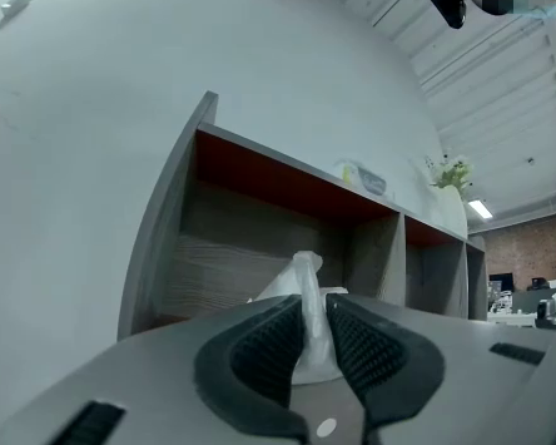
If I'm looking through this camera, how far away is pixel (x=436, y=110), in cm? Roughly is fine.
126 cm
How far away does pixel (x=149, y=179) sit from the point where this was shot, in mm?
252 mm
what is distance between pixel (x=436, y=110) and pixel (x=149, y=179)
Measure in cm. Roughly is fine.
225 cm
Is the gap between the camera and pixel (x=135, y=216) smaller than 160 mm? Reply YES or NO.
NO
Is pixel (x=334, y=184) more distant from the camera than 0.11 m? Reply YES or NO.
YES
